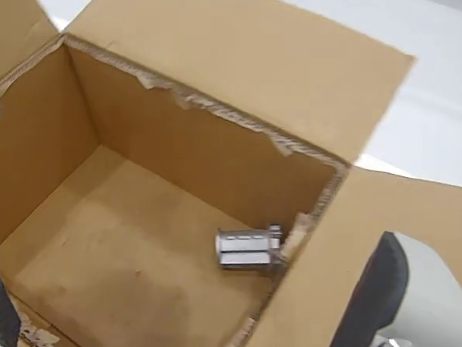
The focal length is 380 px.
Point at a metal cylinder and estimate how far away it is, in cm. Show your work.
Location: (239, 248)
Edge pixels: (248, 229), (248, 270)
Size in pixels = 270 − 229 = 41 px
Physical size ≈ 4.0 cm
Depth = focal length × physical size ÷ size in pixels = 380 × 4.0 ÷ 41 = 37.1 cm
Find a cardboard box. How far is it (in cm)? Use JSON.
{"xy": [90, 157], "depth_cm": 48.7}
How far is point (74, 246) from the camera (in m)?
0.425
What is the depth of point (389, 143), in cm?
128.1
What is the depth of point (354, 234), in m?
0.222
